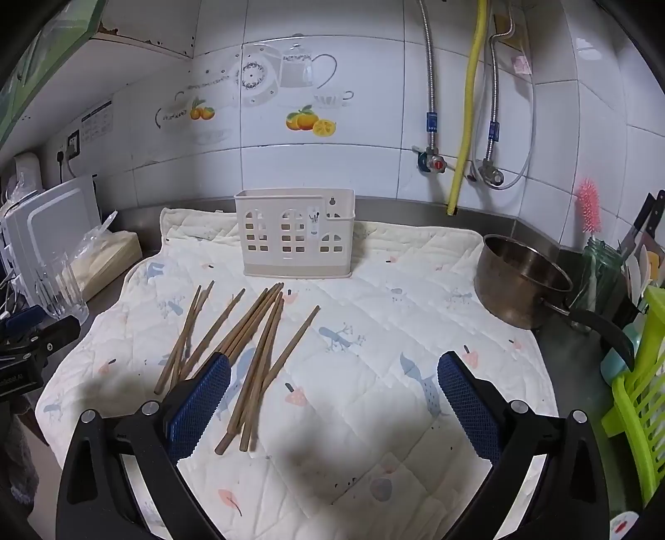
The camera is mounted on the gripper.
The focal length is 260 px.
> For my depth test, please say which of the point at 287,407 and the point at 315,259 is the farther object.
the point at 315,259
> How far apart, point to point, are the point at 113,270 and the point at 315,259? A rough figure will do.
47 centimetres
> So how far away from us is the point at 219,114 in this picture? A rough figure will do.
42 centimetres
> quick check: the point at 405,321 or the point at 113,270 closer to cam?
the point at 405,321
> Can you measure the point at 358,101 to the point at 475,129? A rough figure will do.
25 centimetres
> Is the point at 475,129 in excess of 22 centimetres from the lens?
yes
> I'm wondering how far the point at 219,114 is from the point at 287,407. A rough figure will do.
55 centimetres
